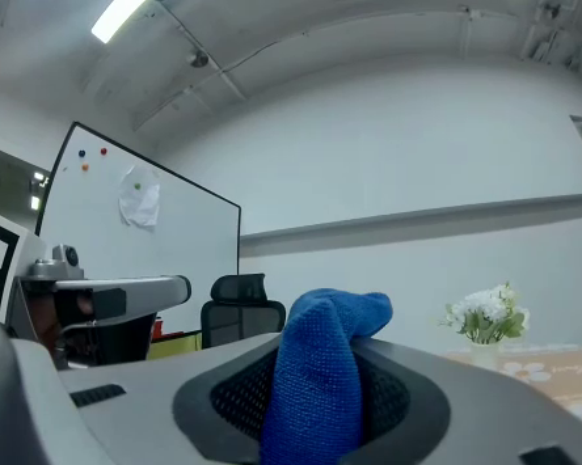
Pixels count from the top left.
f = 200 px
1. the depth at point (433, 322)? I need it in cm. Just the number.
95.0
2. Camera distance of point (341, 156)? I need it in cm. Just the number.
133.7
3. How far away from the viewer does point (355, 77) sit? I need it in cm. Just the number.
147.3
